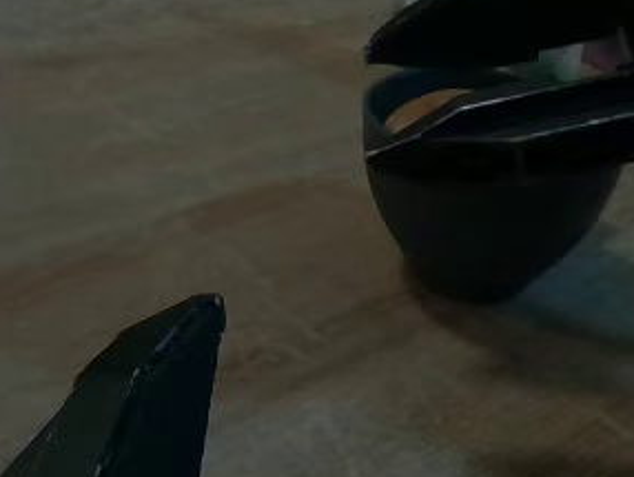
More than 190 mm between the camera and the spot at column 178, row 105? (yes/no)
Yes
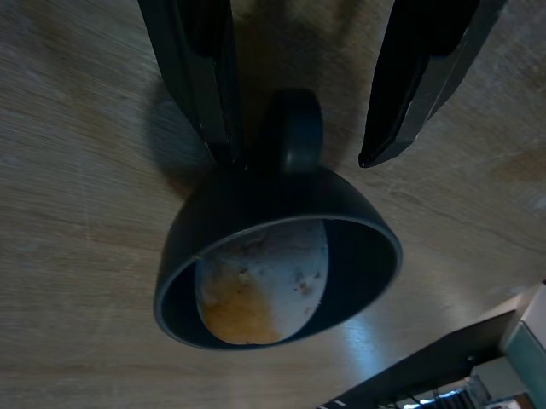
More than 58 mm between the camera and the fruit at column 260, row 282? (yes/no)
Yes
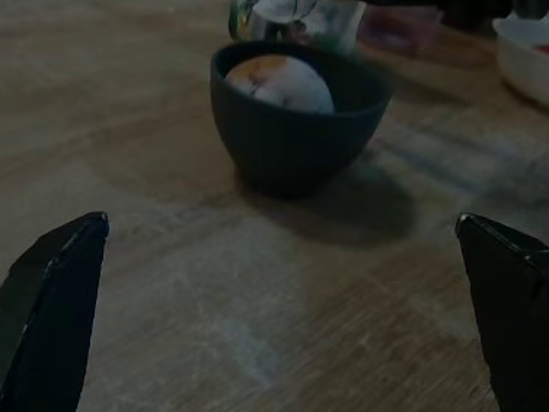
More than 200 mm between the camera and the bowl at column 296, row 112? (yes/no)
Yes
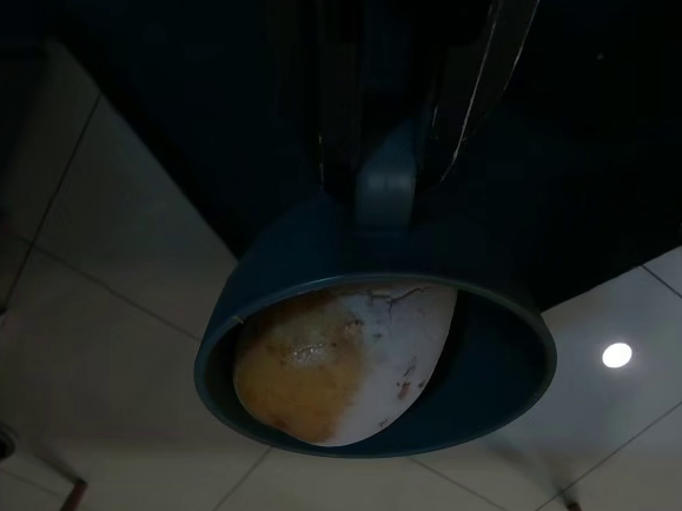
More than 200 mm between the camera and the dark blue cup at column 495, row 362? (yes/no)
No
